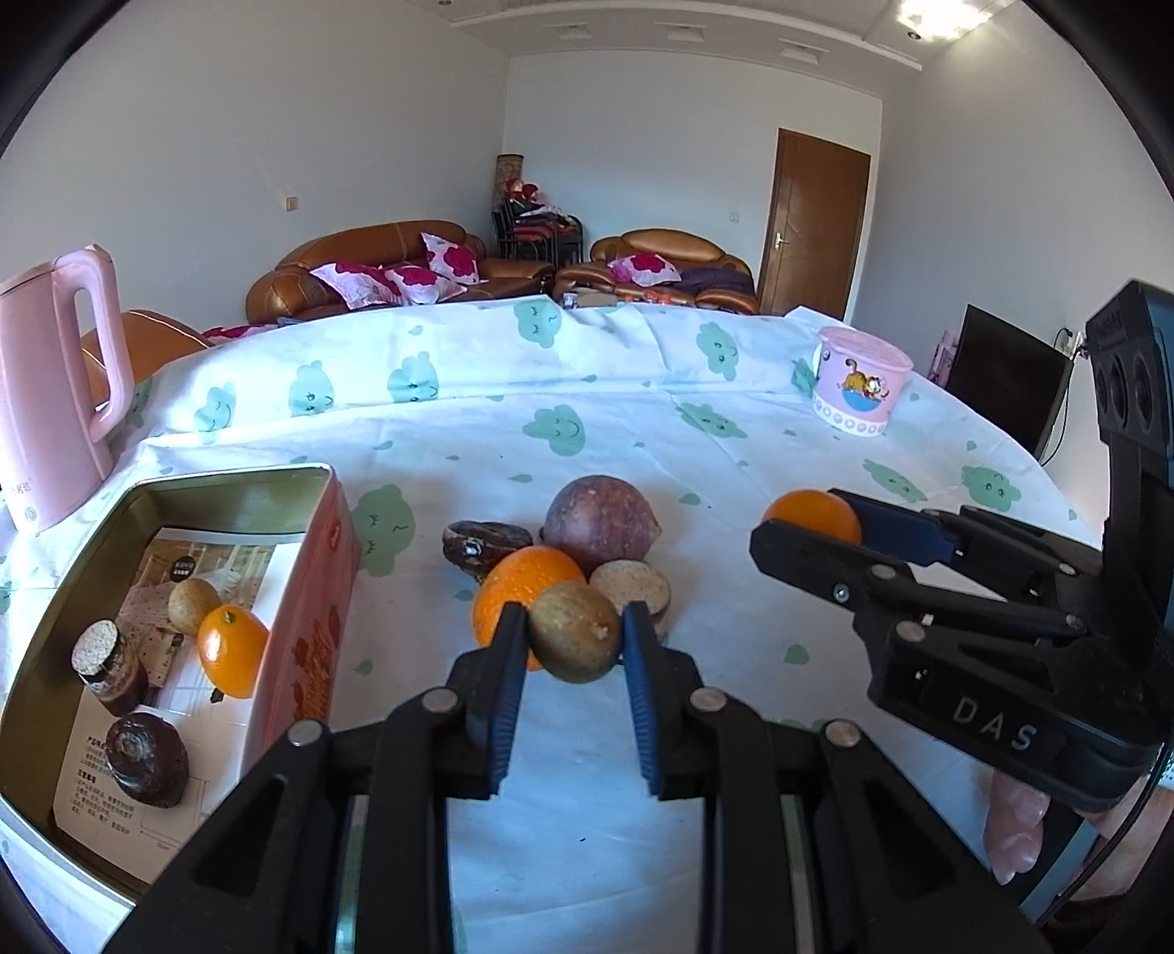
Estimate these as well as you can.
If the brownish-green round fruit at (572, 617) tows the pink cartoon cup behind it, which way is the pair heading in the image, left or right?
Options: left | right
left

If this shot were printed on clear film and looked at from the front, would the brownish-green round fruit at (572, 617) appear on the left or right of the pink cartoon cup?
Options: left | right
left

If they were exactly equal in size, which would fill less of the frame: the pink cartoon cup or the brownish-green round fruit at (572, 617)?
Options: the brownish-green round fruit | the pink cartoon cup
the pink cartoon cup

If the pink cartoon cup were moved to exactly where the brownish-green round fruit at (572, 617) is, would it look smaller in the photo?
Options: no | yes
no

